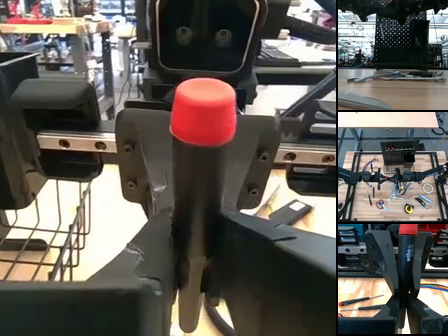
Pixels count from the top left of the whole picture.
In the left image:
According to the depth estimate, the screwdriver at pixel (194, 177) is 8 cm from the camera.
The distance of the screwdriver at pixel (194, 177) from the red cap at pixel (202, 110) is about 2 cm.
